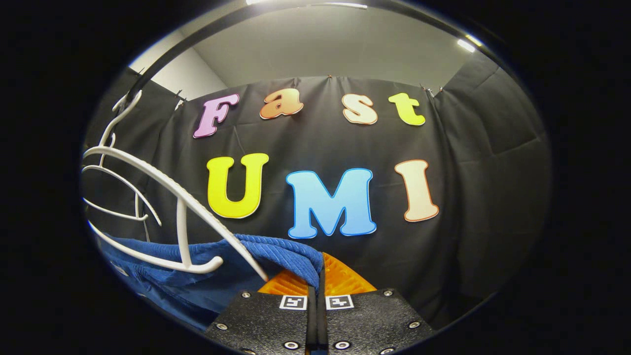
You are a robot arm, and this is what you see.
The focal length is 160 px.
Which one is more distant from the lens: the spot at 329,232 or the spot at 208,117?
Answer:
The spot at 208,117.
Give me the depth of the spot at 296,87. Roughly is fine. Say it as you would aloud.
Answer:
Thirty inches.
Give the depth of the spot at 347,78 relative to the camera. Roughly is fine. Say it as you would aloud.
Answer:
Thirty-one inches.
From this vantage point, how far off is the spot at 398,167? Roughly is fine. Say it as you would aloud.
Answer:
Twenty-five inches.
